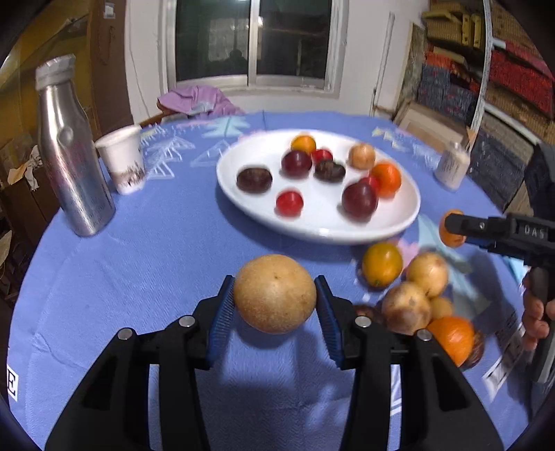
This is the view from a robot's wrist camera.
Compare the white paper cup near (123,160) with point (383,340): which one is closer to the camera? Point (383,340) sits closer.
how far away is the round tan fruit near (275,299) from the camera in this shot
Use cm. Close to 9.7 centimetres.
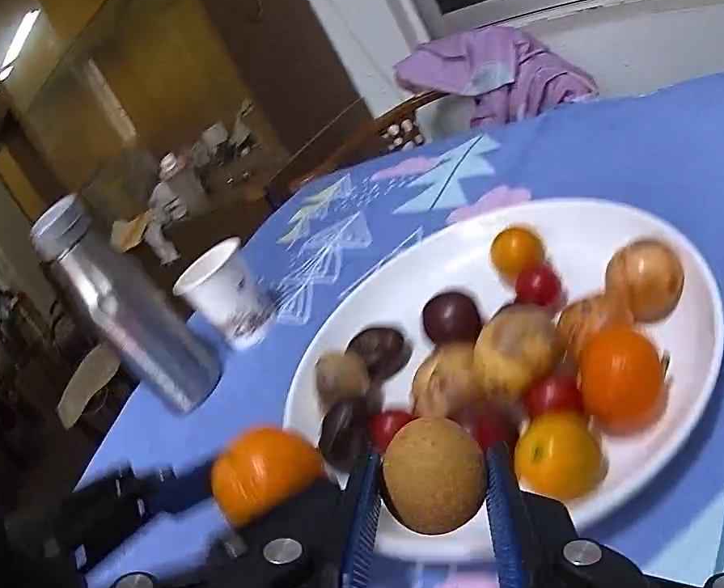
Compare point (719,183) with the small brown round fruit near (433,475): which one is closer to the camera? The small brown round fruit near (433,475) sits closer.
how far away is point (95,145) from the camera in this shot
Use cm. Close to 170.3 centimetres.
